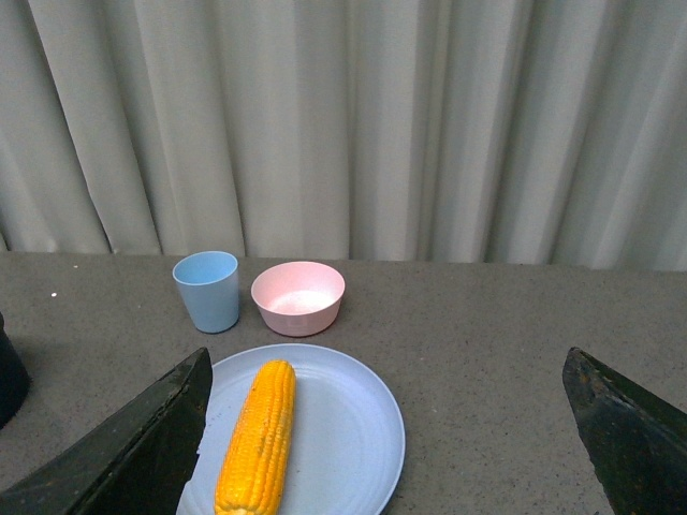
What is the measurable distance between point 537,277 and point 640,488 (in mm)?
627

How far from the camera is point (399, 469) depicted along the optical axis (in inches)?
13.56

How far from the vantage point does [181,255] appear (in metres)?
0.715

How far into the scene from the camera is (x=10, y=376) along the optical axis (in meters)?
0.432

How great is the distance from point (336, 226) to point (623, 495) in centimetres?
61.2

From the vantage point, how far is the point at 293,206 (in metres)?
0.654

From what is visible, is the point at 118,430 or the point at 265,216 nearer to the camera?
the point at 118,430

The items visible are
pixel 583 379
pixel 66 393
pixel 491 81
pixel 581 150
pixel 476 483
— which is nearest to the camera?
pixel 583 379

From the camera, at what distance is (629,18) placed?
1.753ft

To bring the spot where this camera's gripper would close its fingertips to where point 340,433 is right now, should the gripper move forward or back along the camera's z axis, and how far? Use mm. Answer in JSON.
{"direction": "forward", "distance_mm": 302}

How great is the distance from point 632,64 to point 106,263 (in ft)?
2.695

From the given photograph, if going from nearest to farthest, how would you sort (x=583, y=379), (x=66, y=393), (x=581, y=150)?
(x=583, y=379) → (x=66, y=393) → (x=581, y=150)

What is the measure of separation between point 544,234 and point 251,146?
471 millimetres

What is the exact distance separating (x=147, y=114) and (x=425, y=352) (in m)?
0.504

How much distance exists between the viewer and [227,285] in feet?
1.675

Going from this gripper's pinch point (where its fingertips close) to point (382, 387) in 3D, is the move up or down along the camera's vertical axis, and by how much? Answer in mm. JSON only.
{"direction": "down", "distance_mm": 101}

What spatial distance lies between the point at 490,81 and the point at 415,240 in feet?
0.844

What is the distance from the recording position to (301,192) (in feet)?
2.089

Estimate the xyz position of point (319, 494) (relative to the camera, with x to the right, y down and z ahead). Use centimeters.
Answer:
(-2.0, 19.1, 35.0)

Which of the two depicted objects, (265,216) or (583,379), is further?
(265,216)

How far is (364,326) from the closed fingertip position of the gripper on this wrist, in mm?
455

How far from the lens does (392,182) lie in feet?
2.097

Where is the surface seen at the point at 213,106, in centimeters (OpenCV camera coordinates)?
(-17.8, -21.2, 57.8)

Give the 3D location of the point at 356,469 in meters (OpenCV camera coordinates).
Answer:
(0.011, 0.180, 0.371)

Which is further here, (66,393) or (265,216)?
(265,216)

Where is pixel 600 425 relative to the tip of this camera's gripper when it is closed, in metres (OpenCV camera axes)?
(0.044, 0.011, -0.014)

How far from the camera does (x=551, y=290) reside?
622mm
